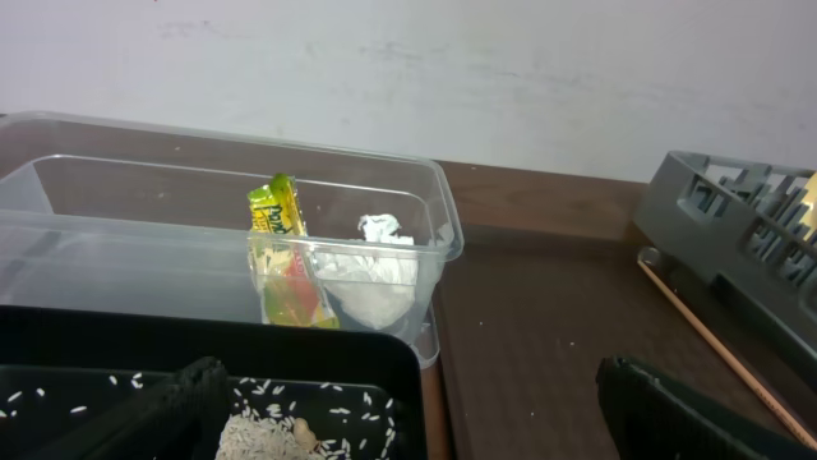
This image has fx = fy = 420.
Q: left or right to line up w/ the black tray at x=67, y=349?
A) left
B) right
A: A)
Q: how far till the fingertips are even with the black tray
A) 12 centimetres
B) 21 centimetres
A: A)
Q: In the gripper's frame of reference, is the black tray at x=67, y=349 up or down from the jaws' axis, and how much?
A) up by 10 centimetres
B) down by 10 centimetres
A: B)
